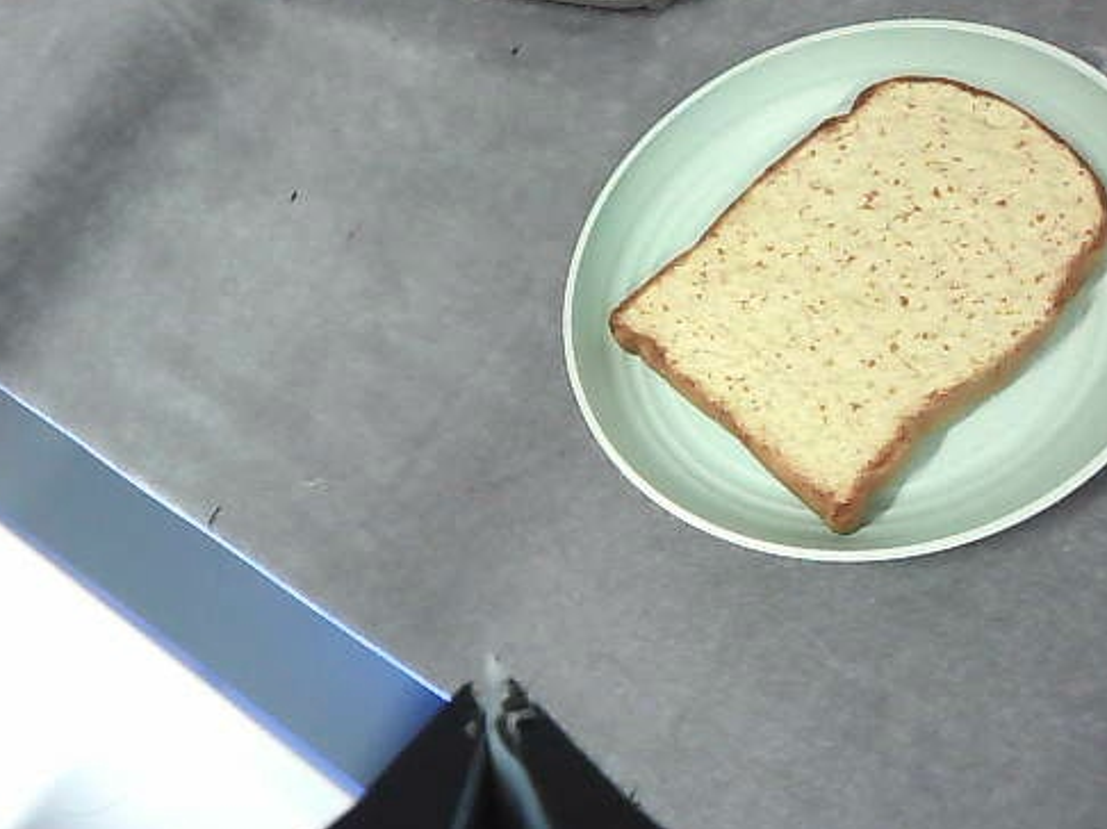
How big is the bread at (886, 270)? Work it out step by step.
Real size ≈ 14.1 cm
Endpoints: (727, 427), (1037, 122)
Apparent size = √((1037 - 727)² + (427 - 122)²) = 435 px
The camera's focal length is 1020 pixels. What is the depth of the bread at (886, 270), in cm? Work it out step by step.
Depth = focal length × real size / apparent size = 1020 × 14.1 / 435 = 33.1 cm
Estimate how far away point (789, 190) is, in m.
0.36
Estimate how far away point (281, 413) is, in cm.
44.7
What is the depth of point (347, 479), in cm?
42.4
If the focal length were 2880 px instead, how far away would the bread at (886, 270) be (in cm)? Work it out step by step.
Depth = focal length × real size / apparent size = 2880 × 14.1 / 435 = 93.4 cm
